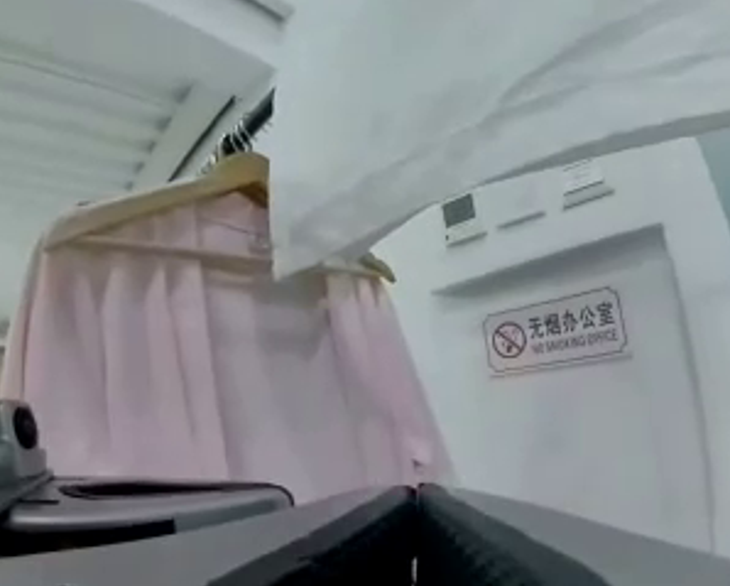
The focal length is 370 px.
**Pick the farther one: the surface at (x=255, y=199) or the surface at (x=91, y=177). Reply in plain English.**
The surface at (x=91, y=177) is more distant.

**Is the surface at (x=148, y=155) or is the surface at (x=388, y=344) the farther one from the camera? Reply in plain English.**
The surface at (x=148, y=155) lies farther out.

**Depth comparison between the surface at (x=625, y=190) and the surface at (x=476, y=239): which is farther? Reply in plain English.**
It's the surface at (x=476, y=239).

**please estimate depth for the surface at (x=219, y=79)
(in m) No need to be exact. Reply in plain English.**
Depth: 1.33 m.

